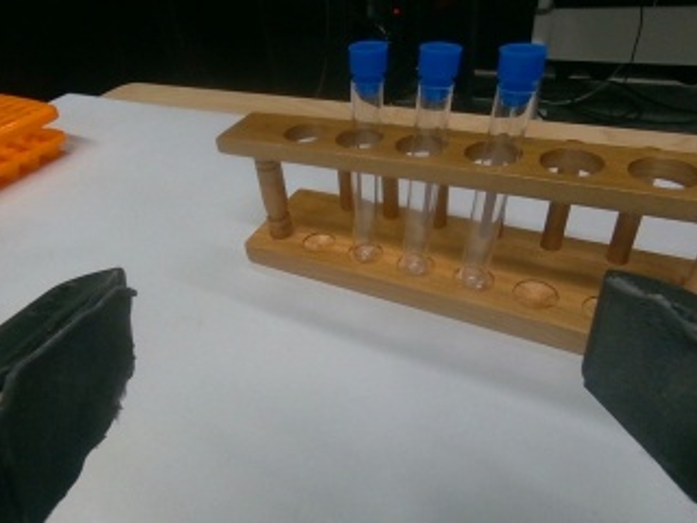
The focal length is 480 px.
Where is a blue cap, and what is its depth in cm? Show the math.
Location: (521, 57)
Opposite edges: (521, 44), (521, 103)
Apparent size = 103 - 44 = 59 px
True size: about 2.1 cm
Depth = focal length * true size / apparent size = 480 * 2.1 / 59 = 17.1 cm
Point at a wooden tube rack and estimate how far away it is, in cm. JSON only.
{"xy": [539, 301], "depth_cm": 22.3}
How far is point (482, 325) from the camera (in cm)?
23.2
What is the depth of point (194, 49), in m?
1.552
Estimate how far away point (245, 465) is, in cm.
19.6
